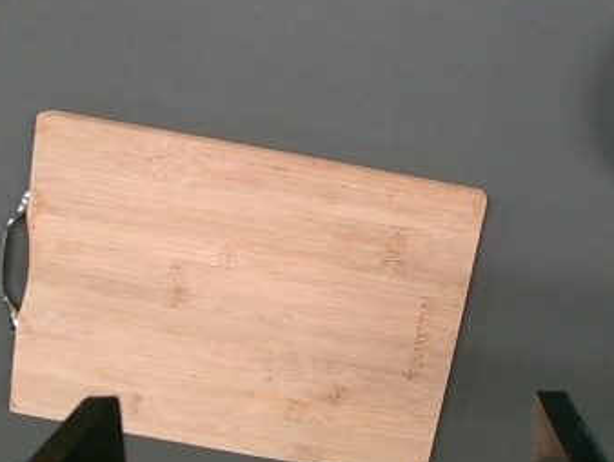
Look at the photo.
Has point (351, 104) got more than 0.2 metres of space between it and the camera?

yes

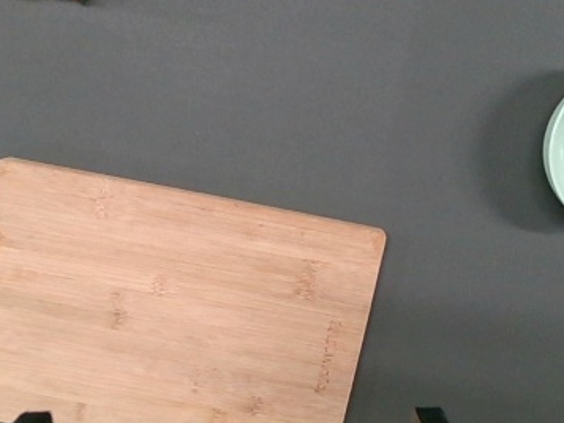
Has point (267, 198) got more than 0.9 metres of space between it and the camera?

no

